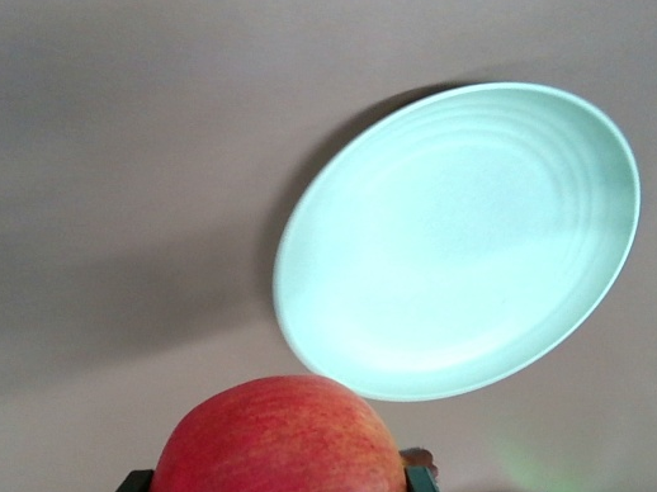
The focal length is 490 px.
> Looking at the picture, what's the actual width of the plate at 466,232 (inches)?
8.8 in
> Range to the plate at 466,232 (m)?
0.307 m
